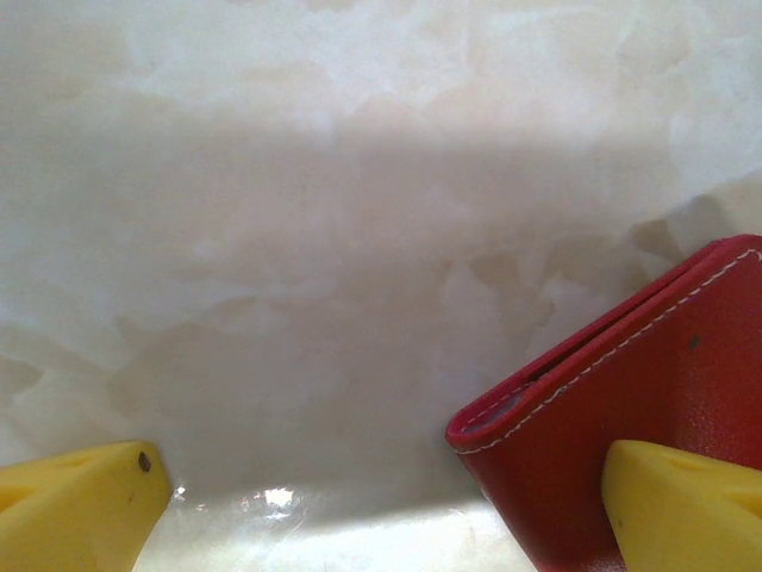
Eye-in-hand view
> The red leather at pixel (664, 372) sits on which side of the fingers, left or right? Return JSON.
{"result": "right"}
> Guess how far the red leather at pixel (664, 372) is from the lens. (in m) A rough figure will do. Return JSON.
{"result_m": 0.09}
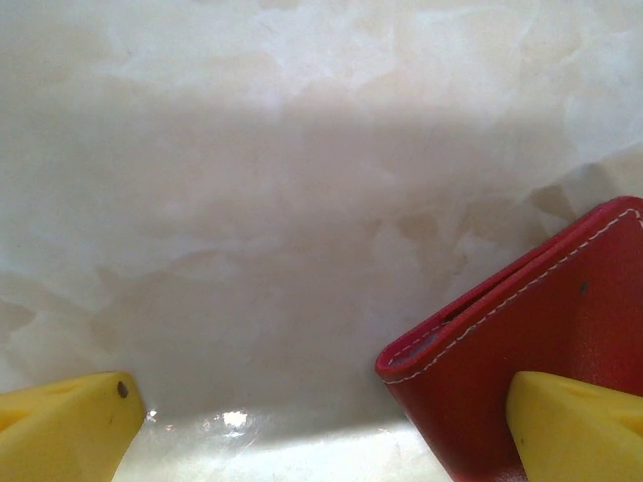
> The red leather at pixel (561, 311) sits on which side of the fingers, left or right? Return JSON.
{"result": "right"}
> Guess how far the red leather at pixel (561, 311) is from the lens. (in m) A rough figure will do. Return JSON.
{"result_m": 0.09}
